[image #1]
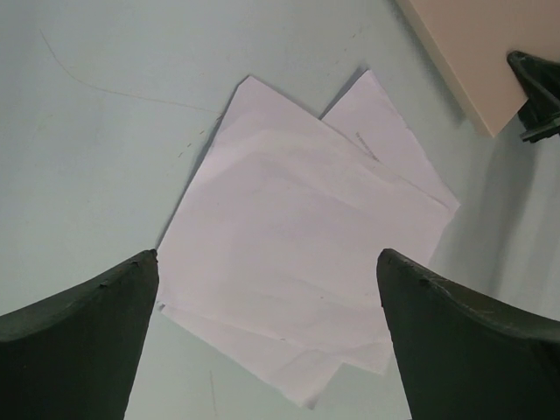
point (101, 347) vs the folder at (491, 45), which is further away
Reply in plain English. The folder at (491, 45), I'd say.
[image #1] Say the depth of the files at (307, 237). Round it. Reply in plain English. Approximately 15 inches.
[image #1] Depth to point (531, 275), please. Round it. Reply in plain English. About 22 inches.
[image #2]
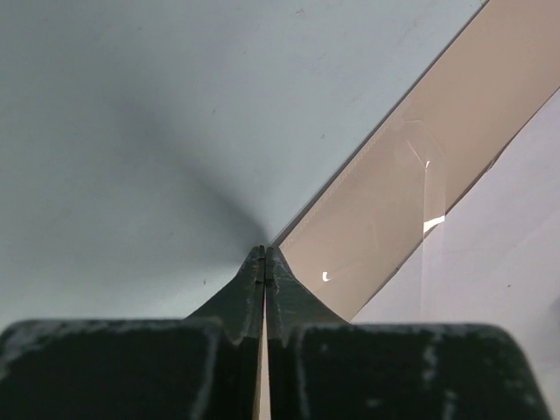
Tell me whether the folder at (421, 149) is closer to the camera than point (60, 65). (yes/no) No
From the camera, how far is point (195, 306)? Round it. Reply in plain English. I'd say 6 inches.
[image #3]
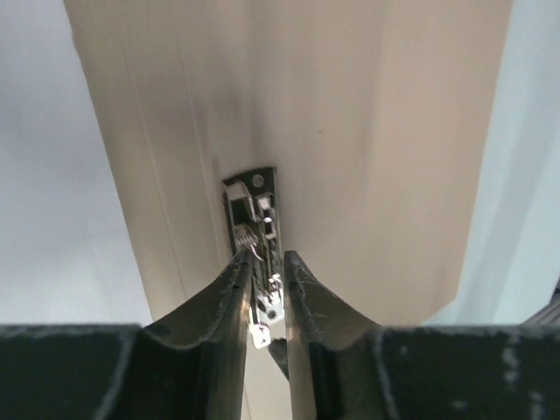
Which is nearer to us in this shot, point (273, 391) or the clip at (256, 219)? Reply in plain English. I'd say the clip at (256, 219).
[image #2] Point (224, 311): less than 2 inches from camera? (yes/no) No
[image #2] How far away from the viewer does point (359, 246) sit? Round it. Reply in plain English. Around 7 inches.
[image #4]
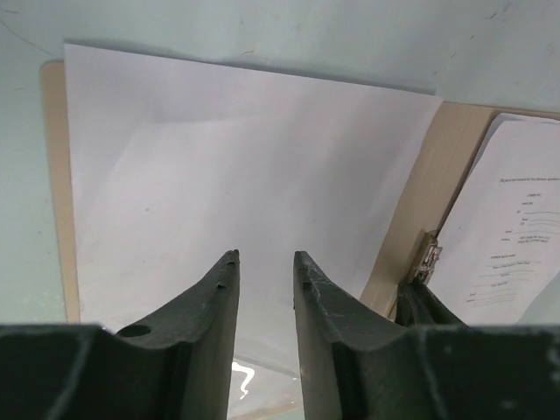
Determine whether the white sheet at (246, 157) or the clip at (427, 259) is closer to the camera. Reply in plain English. The white sheet, I think.
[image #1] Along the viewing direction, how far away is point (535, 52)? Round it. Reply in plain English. About 17 inches.
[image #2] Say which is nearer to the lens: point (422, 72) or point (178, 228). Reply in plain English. Should be point (178, 228).
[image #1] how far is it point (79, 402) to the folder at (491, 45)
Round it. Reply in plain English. About 19 inches, straight-line.
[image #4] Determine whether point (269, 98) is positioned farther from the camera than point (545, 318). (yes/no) No
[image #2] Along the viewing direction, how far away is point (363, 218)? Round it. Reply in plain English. 7 inches from the camera.
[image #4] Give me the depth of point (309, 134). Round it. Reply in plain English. That's 8 inches.
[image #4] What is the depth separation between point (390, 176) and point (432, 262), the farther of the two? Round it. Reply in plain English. By about 3 inches.
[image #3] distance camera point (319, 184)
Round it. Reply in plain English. It's roughly 8 inches from the lens.
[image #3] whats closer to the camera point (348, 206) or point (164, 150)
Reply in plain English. Point (164, 150), it seems.
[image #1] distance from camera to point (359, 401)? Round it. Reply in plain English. About 18 inches from the camera.
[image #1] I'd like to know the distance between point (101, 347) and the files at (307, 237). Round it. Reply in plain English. Just about 11 inches.
